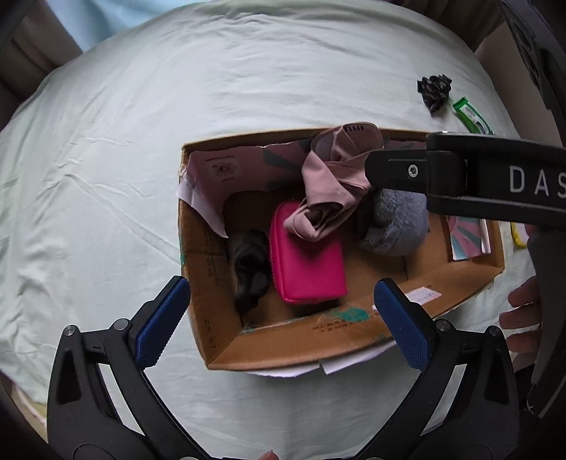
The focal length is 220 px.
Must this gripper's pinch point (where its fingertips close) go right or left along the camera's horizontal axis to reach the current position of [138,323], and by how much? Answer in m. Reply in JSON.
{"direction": "left", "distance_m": 0.060}

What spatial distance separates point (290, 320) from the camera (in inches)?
8.24

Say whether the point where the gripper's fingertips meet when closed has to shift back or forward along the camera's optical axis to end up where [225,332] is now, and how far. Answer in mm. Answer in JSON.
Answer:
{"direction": "forward", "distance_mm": 32}

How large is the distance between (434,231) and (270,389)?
29.2cm

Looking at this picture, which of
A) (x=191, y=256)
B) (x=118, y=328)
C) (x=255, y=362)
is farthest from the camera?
(x=191, y=256)

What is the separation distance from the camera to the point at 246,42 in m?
0.311

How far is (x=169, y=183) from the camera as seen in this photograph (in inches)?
9.80

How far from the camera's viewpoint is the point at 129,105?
0.276m

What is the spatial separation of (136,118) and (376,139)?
0.348 metres

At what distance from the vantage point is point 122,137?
0.261 metres

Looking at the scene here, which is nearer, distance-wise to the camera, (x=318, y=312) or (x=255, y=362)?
(x=255, y=362)

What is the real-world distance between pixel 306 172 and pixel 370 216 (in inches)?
3.40

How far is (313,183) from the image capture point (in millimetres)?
172

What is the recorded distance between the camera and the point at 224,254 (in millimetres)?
214

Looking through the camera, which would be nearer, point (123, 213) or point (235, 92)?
point (123, 213)

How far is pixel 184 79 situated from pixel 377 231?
37.4 cm

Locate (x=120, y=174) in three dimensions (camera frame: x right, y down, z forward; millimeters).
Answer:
(-236, -64, 248)

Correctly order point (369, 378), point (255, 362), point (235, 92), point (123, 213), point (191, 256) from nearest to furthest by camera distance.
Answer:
point (255, 362) < point (191, 256) < point (369, 378) < point (123, 213) < point (235, 92)

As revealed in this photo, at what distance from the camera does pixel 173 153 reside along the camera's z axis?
0.846ft

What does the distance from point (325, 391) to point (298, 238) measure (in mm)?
196

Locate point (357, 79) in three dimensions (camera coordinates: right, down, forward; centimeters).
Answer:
(12.7, -23.7, 29.9)

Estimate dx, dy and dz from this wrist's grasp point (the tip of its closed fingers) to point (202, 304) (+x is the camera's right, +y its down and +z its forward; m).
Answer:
(-0.059, 0.027, 0.013)

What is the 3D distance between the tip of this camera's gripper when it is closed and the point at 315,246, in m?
0.075

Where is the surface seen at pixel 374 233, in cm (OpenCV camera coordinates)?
(9.4, 1.5, 20.9)

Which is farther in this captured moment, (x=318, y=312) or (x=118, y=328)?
(x=318, y=312)

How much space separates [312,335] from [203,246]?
0.115m

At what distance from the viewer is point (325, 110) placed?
28.2 cm
